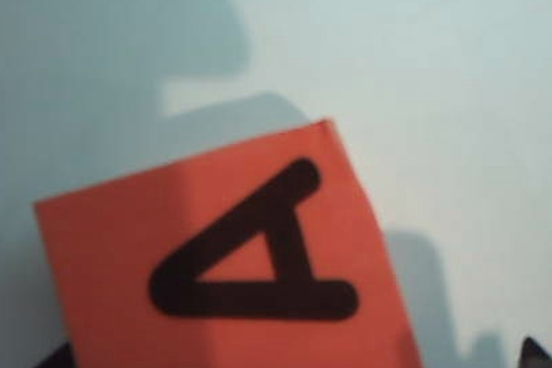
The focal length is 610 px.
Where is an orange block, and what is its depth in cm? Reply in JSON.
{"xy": [231, 298], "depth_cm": 9.1}
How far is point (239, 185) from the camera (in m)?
0.093
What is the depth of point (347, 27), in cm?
15.4
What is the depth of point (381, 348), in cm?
9.3
